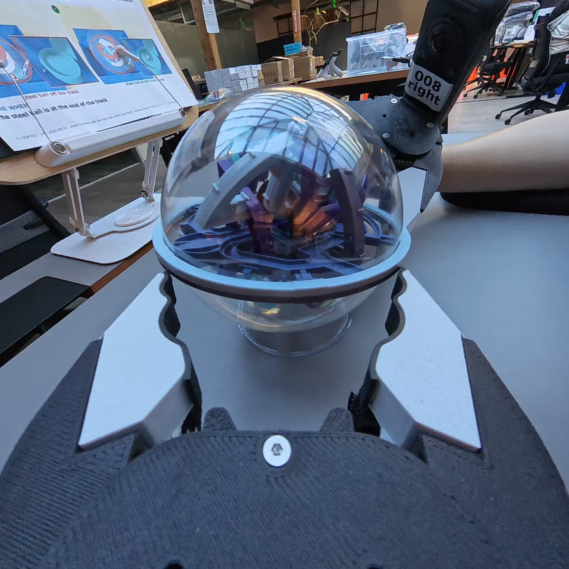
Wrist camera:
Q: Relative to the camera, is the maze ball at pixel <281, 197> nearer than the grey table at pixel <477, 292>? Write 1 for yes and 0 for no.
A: 1
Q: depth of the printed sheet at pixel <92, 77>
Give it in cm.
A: The depth is 28.4cm.
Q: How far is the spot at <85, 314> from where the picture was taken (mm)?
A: The spot at <85, 314> sits about 262mm away.
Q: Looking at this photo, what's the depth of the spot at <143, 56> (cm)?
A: 34.0cm from the camera.
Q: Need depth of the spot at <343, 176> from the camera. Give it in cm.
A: 11.3cm from the camera.
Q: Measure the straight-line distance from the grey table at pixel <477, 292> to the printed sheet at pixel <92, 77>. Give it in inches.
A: About 19.1in apart.
